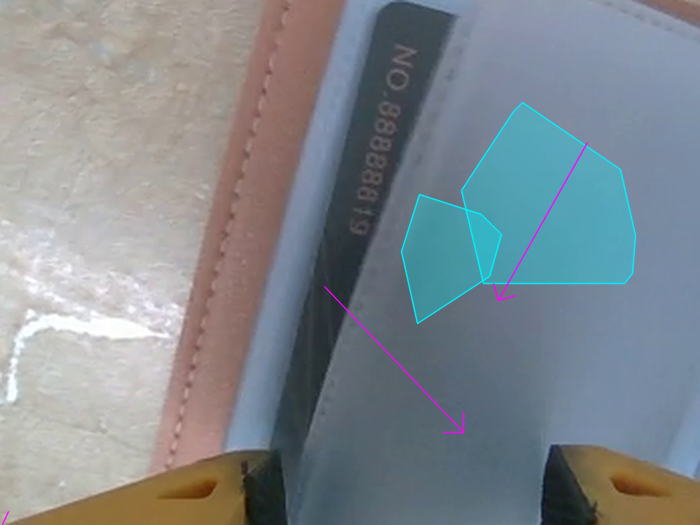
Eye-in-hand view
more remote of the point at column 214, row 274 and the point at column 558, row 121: the point at column 214, row 274
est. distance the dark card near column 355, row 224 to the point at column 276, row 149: 1.9 centimetres
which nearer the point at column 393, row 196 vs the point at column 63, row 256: the point at column 393, row 196
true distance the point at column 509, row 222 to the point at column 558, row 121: 1.4 centimetres
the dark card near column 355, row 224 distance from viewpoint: 10.4 centimetres
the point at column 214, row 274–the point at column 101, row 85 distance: 3.2 centimetres
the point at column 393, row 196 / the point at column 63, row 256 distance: 5.4 centimetres
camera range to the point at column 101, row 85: 11.5 centimetres
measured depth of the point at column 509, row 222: 9.8 centimetres
